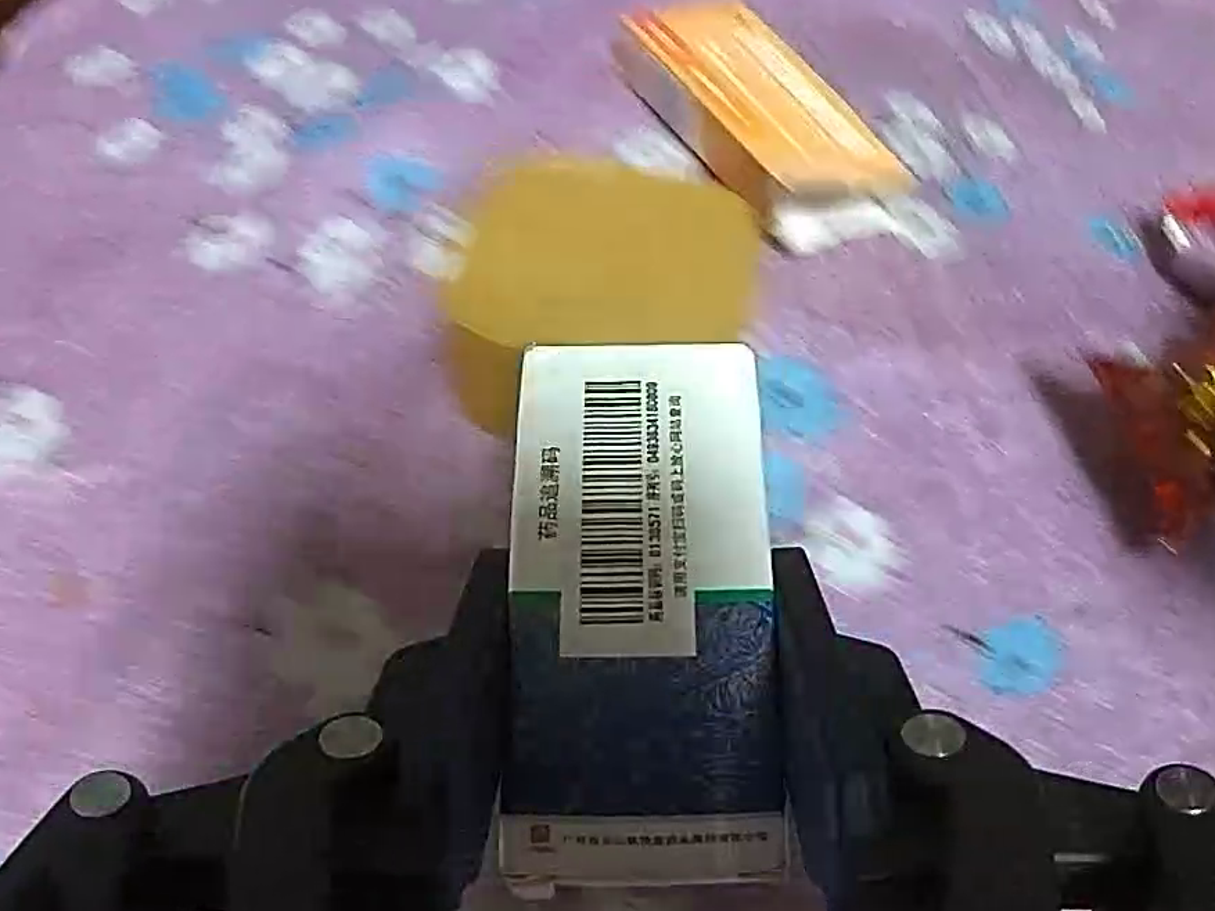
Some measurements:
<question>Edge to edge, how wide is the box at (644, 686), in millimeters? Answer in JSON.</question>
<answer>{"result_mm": 33}</answer>
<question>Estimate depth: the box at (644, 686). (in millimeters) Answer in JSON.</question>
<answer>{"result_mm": 99}</answer>
